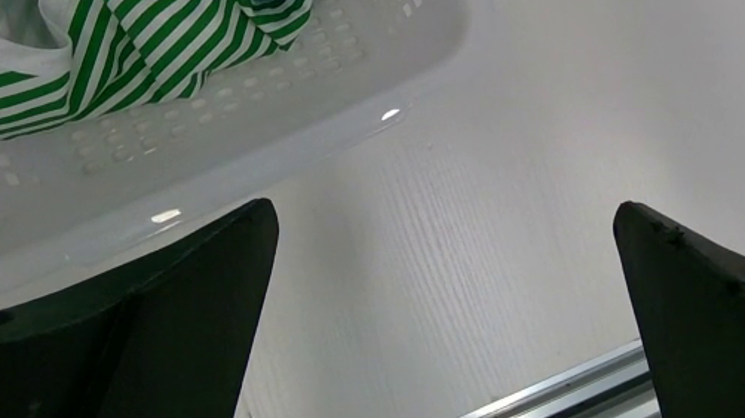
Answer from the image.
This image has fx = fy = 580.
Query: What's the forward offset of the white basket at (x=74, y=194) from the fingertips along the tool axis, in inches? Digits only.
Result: 3.7
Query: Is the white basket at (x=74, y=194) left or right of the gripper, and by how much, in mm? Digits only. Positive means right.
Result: -205
